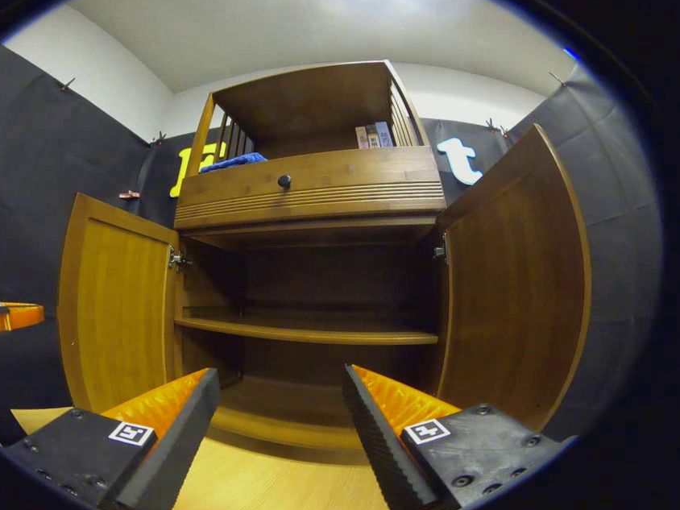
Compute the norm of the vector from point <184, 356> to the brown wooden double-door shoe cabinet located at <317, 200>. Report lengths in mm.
502mm.
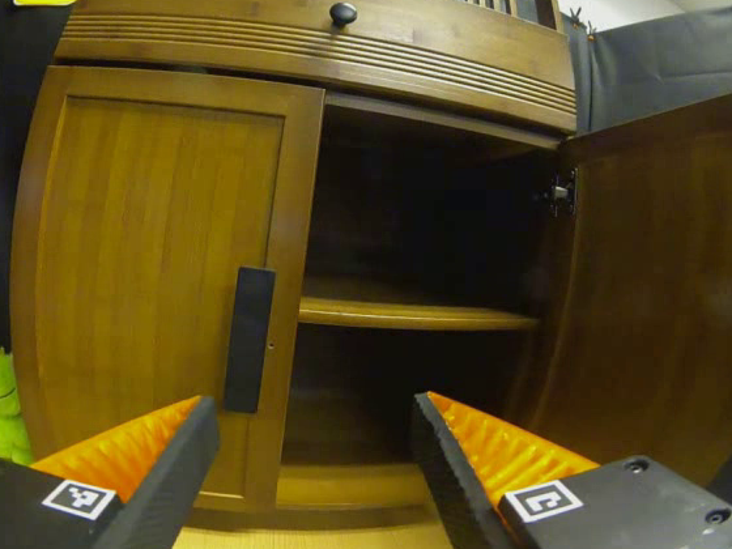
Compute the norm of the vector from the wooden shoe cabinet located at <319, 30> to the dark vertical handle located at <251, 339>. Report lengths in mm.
341mm.
